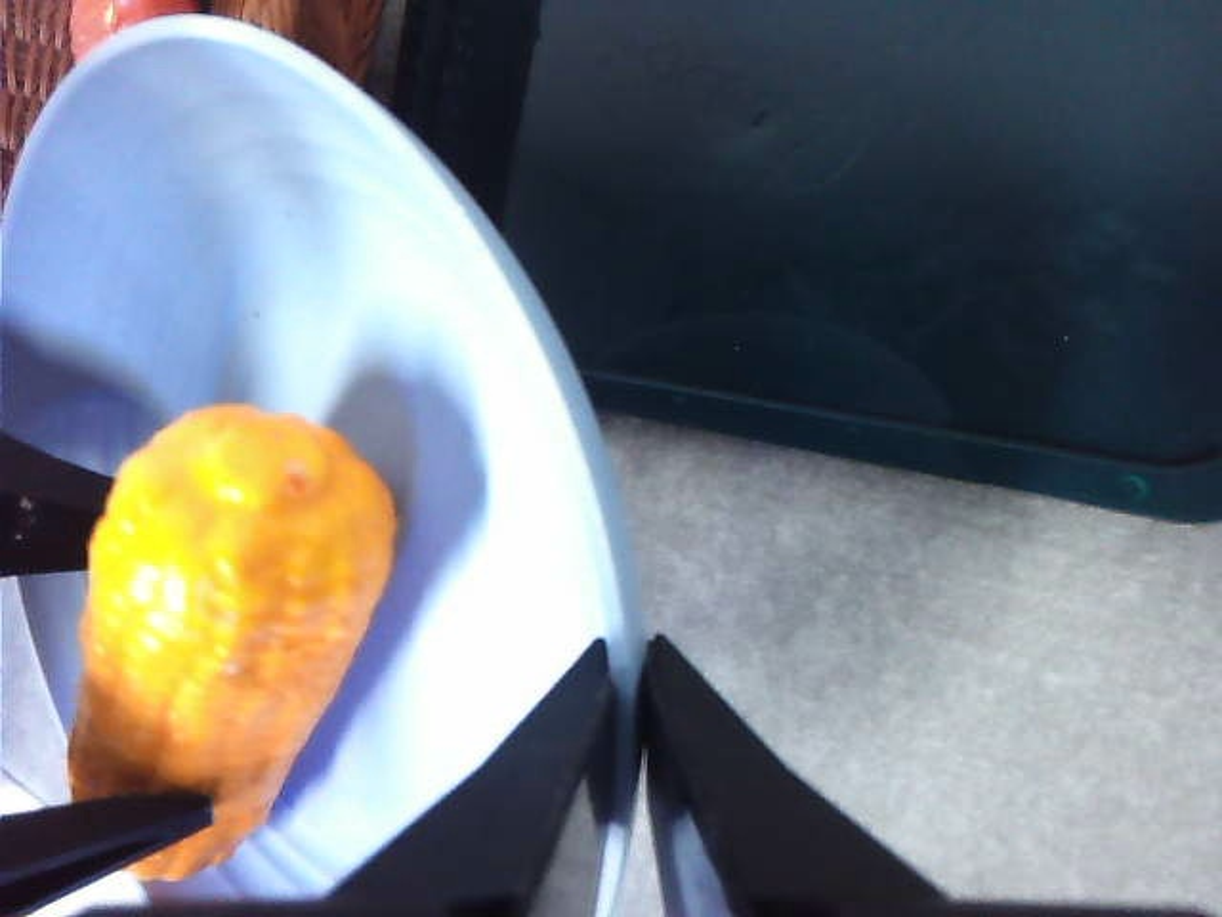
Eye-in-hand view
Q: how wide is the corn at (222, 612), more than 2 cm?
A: yes
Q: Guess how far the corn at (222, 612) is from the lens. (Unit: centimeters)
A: ~14.2 cm
